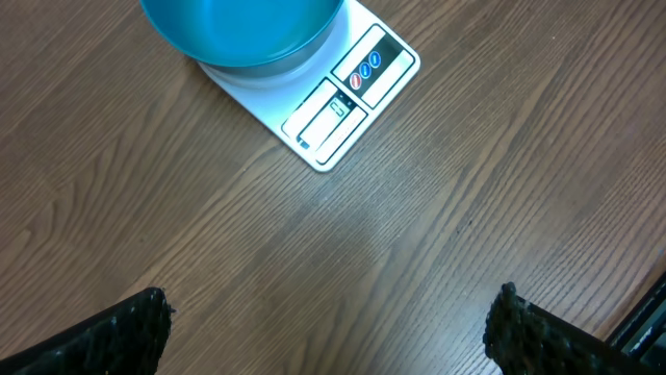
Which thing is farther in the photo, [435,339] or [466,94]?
[466,94]

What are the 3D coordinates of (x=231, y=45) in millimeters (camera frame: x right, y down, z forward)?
(-96, -134, 315)

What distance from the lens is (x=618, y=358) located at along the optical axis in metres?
0.060

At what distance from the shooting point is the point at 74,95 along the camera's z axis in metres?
0.354

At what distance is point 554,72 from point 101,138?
47.1 centimetres

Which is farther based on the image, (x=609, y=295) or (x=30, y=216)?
(x=30, y=216)

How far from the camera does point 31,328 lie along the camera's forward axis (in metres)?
0.332

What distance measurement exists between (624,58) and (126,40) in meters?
0.520

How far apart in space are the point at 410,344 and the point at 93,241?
330 mm

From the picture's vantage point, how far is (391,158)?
338 mm

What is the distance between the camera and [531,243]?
1.069ft

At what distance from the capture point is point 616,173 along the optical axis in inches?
12.99

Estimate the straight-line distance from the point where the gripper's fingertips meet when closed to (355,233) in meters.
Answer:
0.237

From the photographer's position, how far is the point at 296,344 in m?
0.323

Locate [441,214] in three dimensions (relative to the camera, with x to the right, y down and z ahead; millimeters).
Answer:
(105, 25, 331)

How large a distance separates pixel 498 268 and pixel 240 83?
303mm

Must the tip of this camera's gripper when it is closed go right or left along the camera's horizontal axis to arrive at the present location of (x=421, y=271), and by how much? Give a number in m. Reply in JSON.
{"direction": "right", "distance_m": 0.086}

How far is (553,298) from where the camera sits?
320 millimetres

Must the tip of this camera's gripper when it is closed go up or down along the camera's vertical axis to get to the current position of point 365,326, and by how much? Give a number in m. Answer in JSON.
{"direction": "down", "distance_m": 0.098}

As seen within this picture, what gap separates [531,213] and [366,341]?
20.2 cm

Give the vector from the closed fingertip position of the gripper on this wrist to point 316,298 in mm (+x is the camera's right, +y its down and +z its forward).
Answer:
(-16, 72, 231)

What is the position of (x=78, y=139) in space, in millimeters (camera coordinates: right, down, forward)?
(-267, -52, 349)

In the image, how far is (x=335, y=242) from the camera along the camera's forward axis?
13.03 inches

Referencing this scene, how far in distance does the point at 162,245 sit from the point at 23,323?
15.8 cm

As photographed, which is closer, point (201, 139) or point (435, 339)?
point (435, 339)
